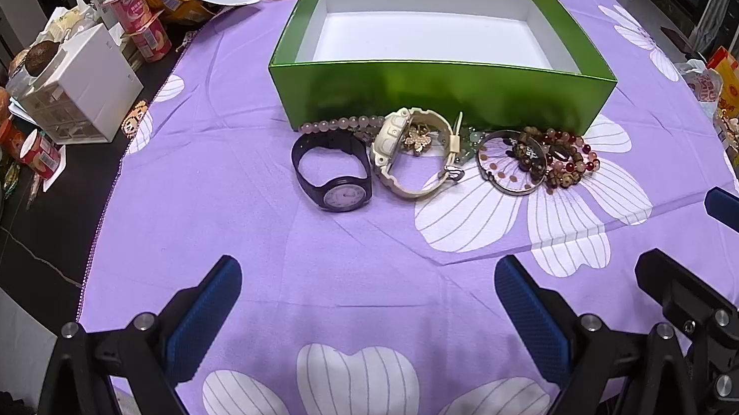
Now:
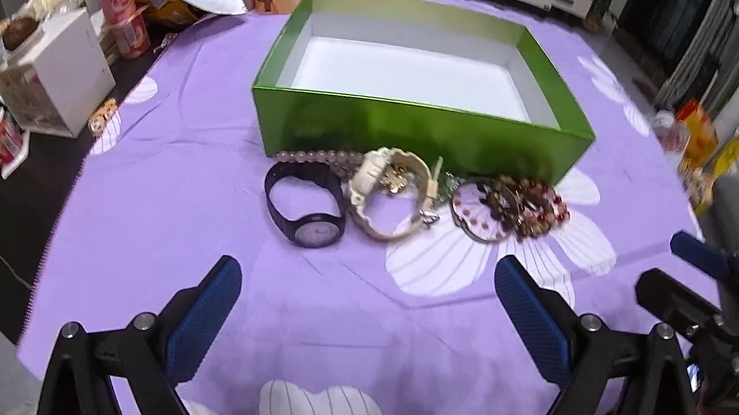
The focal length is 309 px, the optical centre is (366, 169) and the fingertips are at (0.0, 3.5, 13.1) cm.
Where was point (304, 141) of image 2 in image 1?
[328, 111]
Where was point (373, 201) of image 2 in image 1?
[400, 161]
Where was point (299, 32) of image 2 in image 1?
[312, 11]
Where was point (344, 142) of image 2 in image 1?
[367, 108]
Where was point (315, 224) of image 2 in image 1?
[341, 187]
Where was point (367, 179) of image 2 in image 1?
[389, 140]
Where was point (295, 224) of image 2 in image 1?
[323, 189]
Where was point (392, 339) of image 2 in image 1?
[424, 297]
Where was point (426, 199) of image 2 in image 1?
[450, 155]
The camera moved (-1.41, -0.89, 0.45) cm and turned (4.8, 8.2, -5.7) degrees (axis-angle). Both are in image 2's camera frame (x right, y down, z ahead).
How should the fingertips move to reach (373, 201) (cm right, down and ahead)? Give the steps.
Match in image 1: (400, 161)
Lens distortion: small
With the camera's turn undone = (400, 161) rotated by (-4.8, -8.2, 5.7) degrees = (355, 188)
Shift in x = 355 - 373 = -18 px
Pixels from centre = 355 - 366 = -11 px
Depth = (focal length × move right - pixels from centre × move ahead) / shift = (309 × (-1.41) - (-11) × 0.45) / (-18) = (-435.69 - (-4.95)) / (-18) = -430.74 / (-18) = 23.9 cm
Right of the camera = (x - centre x) × depth / focal length = (373 - 366) × 23.9 / 309 = 0.5 cm
Down from the camera = (y - centre y) × depth / focal length = (201 - 169) × 23.9 / 309 = 2.5 cm
From the fingertips = (right, down, depth) - fingertips = (0.5, 2.5, 23.9) - (0.0, 3.5, 13.1) = (0.5, -1.0, 10.8) cm
If I closed now, would that point be between the fingertips? no
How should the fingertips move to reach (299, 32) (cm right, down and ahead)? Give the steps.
Match in image 1: (312, 11)
Lens distortion: too large to triangulate
Depth ≈ 30.0 cm
Right of the camera ≈ -7.1 cm
Down from the camera ≈ -14.5 cm
From the fingertips = (right, down, depth) - fingertips = (-7.1, -14.5, 30.0) - (0.0, 3.5, 13.1) = (-7.1, -18.0, 16.9) cm
If I closed now, would that point be between the fingertips? no
